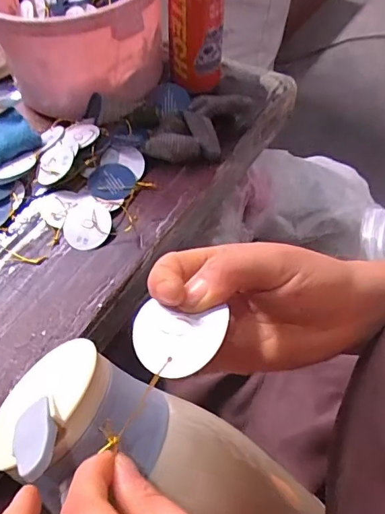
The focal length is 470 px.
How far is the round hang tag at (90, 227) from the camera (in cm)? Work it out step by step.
Edges: (87, 196), (87, 251)
True span ≈ 5.8 cm
Apparent span = 251 - 196 = 55 px
Depth = focal length · true span / apparent span = 470 · 5.8 / 55 = 49.6 cm
